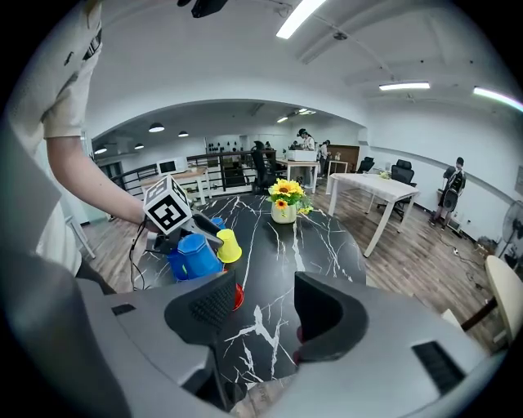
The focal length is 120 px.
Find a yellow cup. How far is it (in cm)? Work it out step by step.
Pixel: (229, 246)
Opposite edges: (228, 228), (230, 263)
Size in the image = √((230 - 228)² + (263 - 228)²) = 35 px
Physical size ≈ 9.9 cm
Depth = focal length · physical size / size in the image = 120 · 9.9 / 35 = 33.9 cm
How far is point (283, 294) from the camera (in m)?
0.250
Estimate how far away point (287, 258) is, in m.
0.348
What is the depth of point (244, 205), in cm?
67.1
